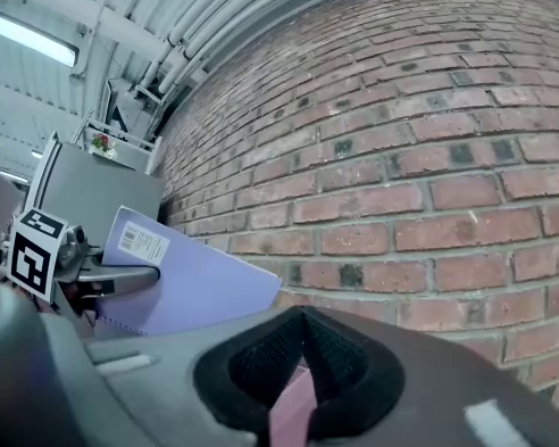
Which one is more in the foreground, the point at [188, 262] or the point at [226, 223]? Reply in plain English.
That's the point at [188, 262].
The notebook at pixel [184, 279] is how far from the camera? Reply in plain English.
I'd say 22.7 centimetres.
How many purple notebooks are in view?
There is one purple notebook in view.
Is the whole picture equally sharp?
No, the brick wall is fairly clear, but parts near the bottom edge are blurry.
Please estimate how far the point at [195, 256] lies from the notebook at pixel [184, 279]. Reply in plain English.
I'd say 3.8 centimetres.
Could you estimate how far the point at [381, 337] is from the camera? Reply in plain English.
Maybe 5.9 centimetres.
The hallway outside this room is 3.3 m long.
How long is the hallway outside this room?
The hallway outside this room is 3.3 m long.
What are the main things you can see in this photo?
There is a brick wall, a purple notebook, a gripper with a black and white square marker, ceiling pipes and a lit ceiling light.
